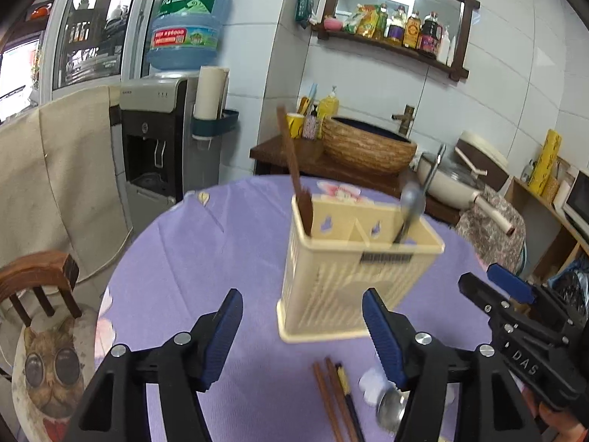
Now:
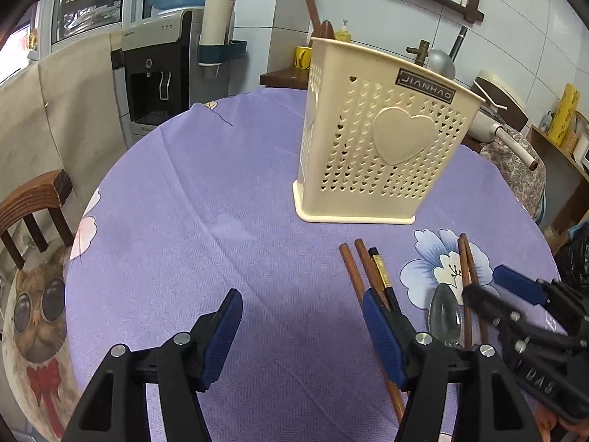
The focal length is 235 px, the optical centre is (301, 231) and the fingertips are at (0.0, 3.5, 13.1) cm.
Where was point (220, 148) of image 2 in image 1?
[213, 257]
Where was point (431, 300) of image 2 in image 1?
[382, 398]
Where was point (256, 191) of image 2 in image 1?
[247, 312]
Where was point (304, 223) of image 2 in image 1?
[284, 344]
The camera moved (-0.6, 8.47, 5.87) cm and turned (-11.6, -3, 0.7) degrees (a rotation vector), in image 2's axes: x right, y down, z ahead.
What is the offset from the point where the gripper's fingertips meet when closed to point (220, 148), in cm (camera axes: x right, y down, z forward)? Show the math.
Same point in image 1: (213, 257)
Lens distortion: too large to triangulate
Depth by eye ≈ 28.0 cm
Right of the camera ≈ -10.6 cm
Down from the camera ≈ -10.8 cm
Offset = (right, down, depth) - fingertips = (-10.6, -10.8, 28.0) - (0.0, 3.5, 13.1) = (-10.6, -14.3, 14.9) cm
If I closed now, would that point be between the fingertips? no
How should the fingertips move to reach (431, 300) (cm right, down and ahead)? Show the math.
Same point in image 1: (382, 398)
Lens distortion: too large to triangulate
Depth by eye ≈ 16.6 cm
Right of the camera ≈ 10.7 cm
Down from the camera ≈ 5.7 cm
Offset = (right, down, depth) - fingertips = (10.7, 5.7, 16.6) - (0.0, 3.5, 13.1) = (10.7, 2.2, 3.5) cm
If I closed now, would that point be between the fingertips? no
